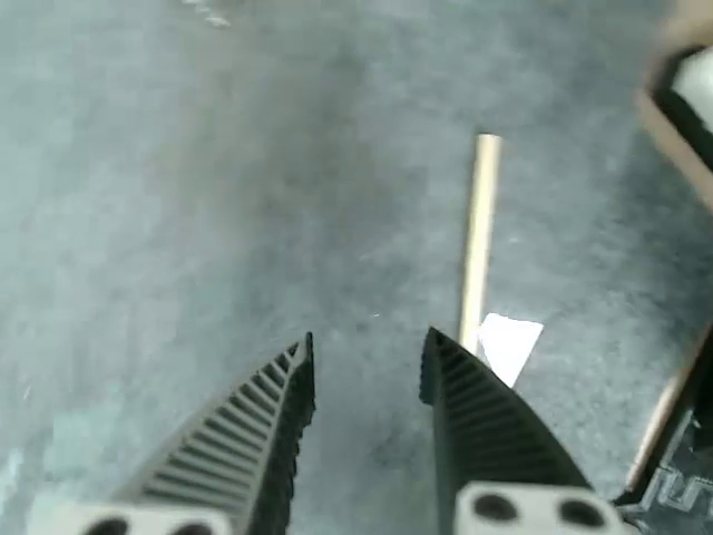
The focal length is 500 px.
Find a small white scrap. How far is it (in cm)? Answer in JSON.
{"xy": [509, 344], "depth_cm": 17.9}
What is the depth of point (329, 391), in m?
0.191
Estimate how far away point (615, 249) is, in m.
0.170
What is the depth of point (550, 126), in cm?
16.8
